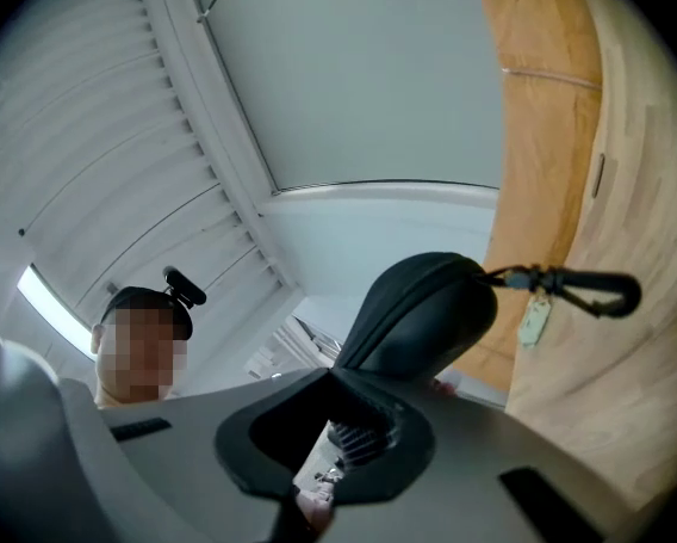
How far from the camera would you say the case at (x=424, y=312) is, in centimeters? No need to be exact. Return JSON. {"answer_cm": 10}
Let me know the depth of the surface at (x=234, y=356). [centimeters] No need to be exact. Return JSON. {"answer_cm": 158}
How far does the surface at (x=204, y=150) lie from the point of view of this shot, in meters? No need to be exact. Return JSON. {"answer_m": 1.10}
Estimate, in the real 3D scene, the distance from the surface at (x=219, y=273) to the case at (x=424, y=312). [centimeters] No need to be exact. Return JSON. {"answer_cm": 185}
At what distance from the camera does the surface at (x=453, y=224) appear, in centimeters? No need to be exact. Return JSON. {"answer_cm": 64}
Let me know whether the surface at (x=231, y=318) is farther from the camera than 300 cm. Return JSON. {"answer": false}
